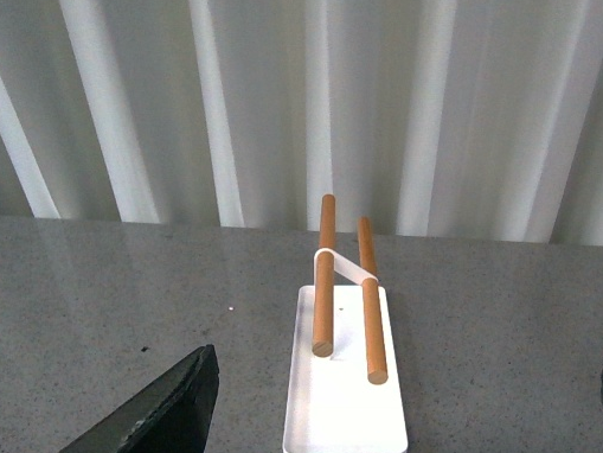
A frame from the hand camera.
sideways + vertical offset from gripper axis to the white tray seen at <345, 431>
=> Left 0.9 inches, down 10.2 inches
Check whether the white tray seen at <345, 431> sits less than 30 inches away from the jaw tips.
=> Yes
